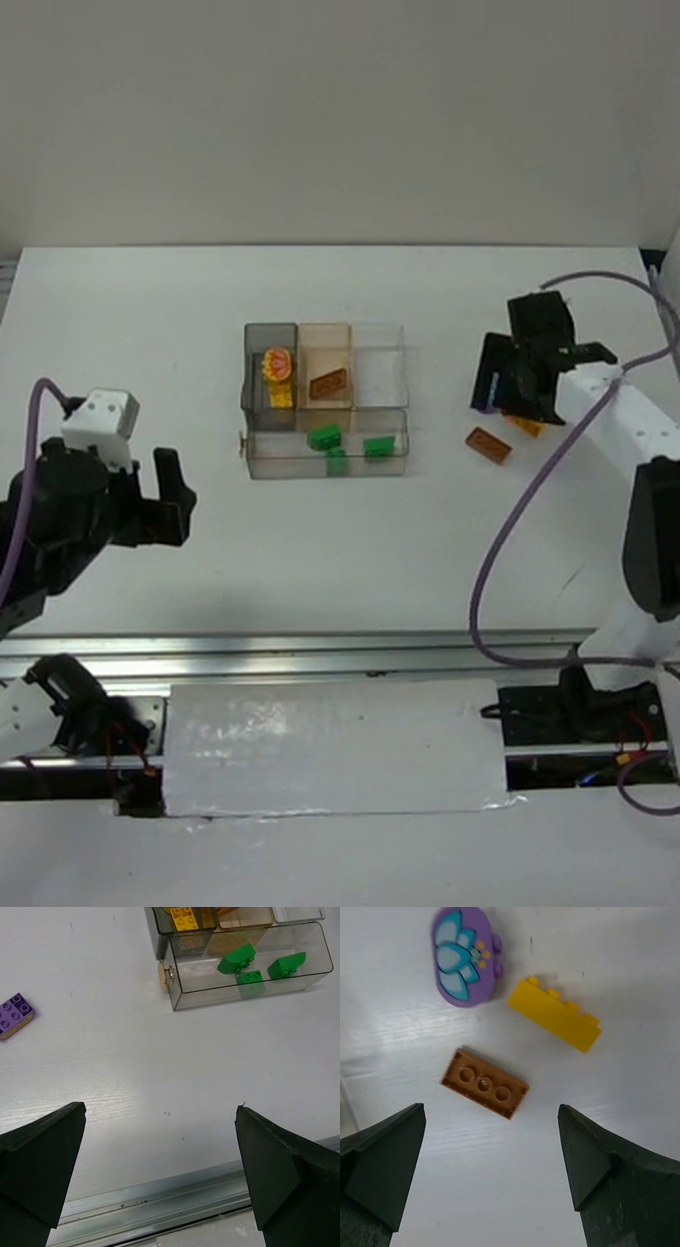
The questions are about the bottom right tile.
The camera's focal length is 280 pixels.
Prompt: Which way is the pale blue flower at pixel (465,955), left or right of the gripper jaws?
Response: Left

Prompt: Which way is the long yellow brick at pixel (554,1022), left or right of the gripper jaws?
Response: Right

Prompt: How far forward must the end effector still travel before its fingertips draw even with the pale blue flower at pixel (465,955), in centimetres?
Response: 8.9 cm

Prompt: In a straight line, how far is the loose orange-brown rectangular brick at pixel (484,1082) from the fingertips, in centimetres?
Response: 7.5 cm

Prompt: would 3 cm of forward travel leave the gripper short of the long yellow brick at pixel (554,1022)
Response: Yep

